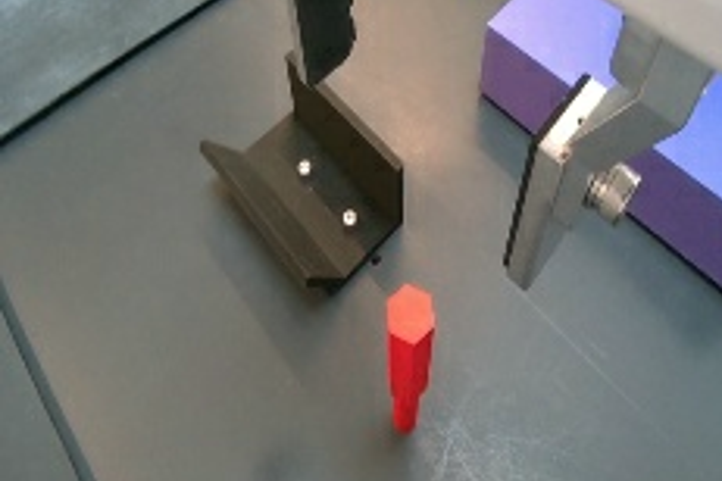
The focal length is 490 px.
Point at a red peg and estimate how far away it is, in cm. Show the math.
Position in the image: (411, 310)
Opposite edges: (389, 359), (429, 359)
Apparent span = 429 - 389 = 40 px
Physical span ~ 1.9 cm
Distance = focal length * physical span / apparent span = 490 * 1.9 / 40 = 23.3 cm
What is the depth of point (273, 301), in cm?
33.1
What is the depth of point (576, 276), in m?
0.34
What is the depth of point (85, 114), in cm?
40.6
